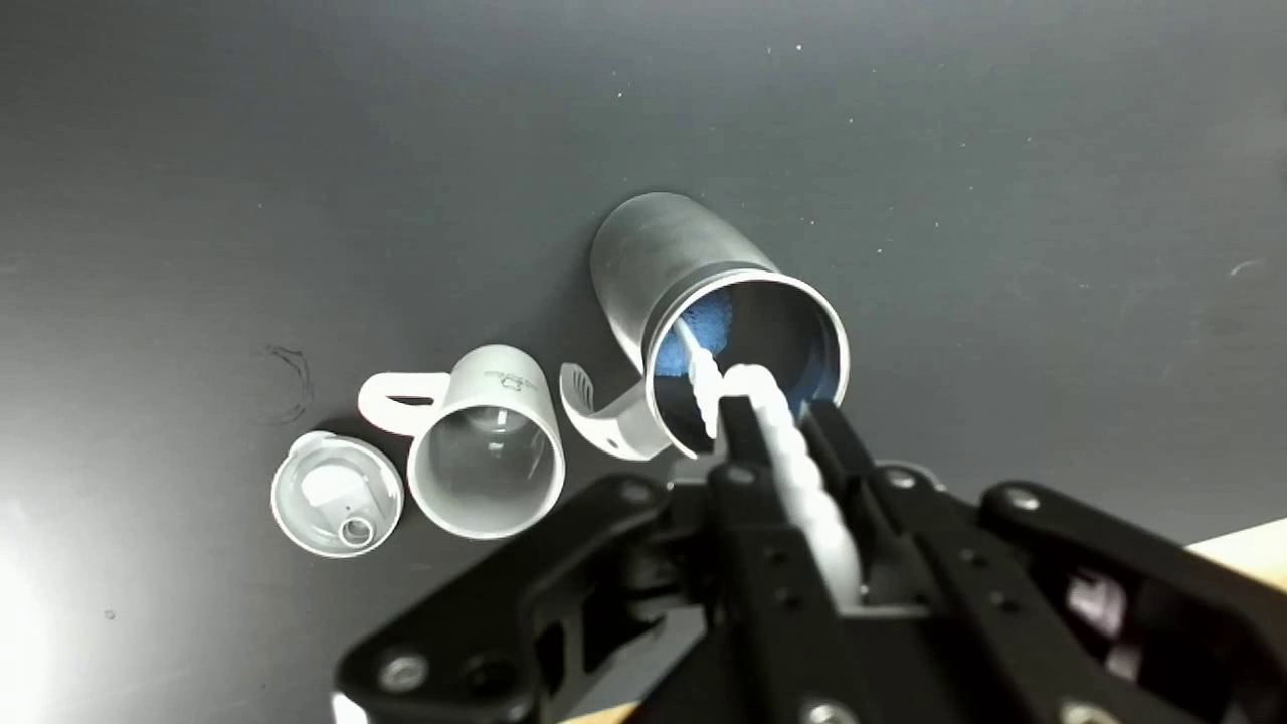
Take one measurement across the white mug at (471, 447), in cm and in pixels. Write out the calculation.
Physical size: about 8.6 cm
Edges: (407, 464), (556, 425)
Size in pixels = sqrt((556 - 407)^2 + (464 - 425)^2) = 154 px
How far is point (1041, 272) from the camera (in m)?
0.56
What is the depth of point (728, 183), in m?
0.51
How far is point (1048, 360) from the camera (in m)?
0.59
